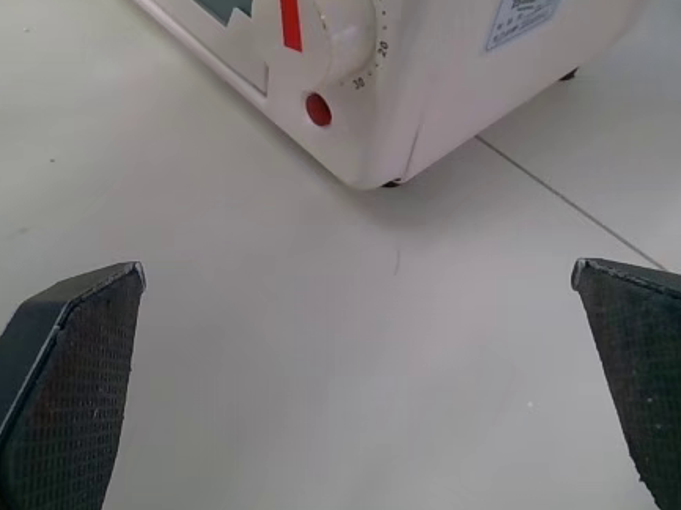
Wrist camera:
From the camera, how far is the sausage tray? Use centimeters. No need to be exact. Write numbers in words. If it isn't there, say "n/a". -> n/a
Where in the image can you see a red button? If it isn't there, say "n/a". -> [318, 110]
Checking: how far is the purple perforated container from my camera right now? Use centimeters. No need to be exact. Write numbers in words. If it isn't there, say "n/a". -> n/a
